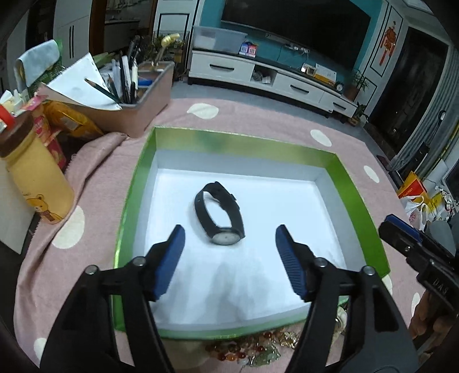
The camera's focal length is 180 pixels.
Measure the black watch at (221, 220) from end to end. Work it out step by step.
Real size ≈ 7.9 cm
Edges: (206, 184), (232, 244)
Size in the image = sqrt((232 - 206)^2 + (244 - 184)^2) = 65 px
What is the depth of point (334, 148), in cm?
41.9
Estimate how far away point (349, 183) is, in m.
0.218
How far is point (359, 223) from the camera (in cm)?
19.1
